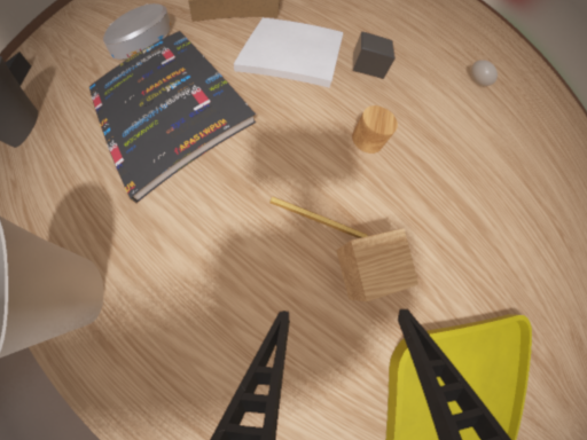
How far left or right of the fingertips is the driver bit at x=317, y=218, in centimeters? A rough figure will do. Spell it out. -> left one centimetre
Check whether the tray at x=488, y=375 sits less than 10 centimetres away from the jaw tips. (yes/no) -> no
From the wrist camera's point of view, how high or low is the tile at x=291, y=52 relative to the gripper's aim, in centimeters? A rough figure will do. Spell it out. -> up sixteen centimetres
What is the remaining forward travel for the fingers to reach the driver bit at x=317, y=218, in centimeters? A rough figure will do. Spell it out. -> eleven centimetres
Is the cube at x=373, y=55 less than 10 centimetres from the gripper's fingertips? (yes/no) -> no
